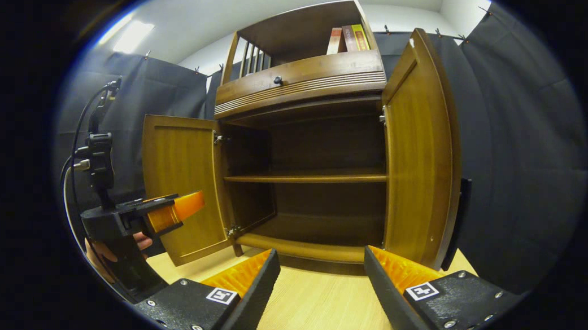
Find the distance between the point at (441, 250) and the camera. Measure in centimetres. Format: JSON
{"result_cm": 10.7}
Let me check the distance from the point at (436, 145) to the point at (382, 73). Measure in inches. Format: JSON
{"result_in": 12.6}
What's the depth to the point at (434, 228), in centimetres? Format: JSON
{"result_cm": 12.6}
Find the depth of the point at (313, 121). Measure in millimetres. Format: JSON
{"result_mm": 768}
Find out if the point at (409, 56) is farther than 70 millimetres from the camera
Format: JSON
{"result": true}
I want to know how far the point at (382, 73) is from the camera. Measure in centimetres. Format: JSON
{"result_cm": 33.9}
